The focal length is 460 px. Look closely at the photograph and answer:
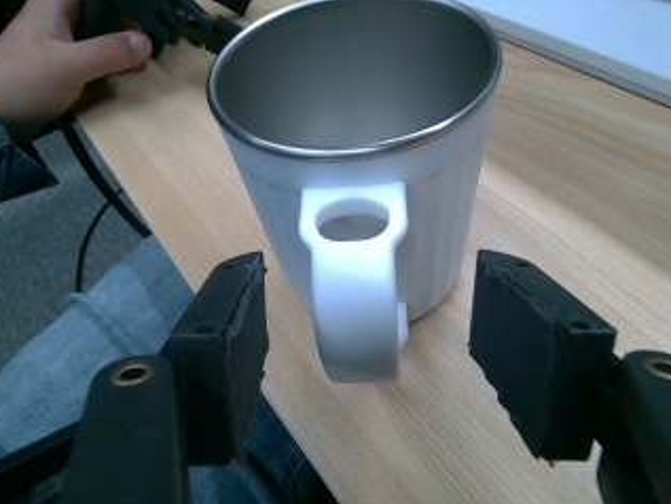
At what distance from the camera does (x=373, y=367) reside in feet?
0.371

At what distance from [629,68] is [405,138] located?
217 mm

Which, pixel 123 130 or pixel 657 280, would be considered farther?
pixel 123 130

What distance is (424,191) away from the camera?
12.6cm

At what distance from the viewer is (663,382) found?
6.4 centimetres

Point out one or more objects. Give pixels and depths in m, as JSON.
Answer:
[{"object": "mug", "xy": [358, 157], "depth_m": 0.112}]

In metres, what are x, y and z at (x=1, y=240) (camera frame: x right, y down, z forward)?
(-0.898, -0.031, 1.219)

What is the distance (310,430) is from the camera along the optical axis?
17.2 centimetres

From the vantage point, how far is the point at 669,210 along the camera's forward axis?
210 millimetres

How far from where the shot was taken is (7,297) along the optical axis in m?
1.097

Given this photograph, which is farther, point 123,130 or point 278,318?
point 123,130

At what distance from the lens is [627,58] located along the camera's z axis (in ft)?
0.842

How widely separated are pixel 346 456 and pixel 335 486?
0.010m

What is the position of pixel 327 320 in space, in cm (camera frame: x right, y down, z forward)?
(-0.2, 1.6, 10.7)

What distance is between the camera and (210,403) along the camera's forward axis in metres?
0.072

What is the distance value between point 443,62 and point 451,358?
0.358 ft

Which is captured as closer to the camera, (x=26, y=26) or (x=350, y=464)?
(x=350, y=464)
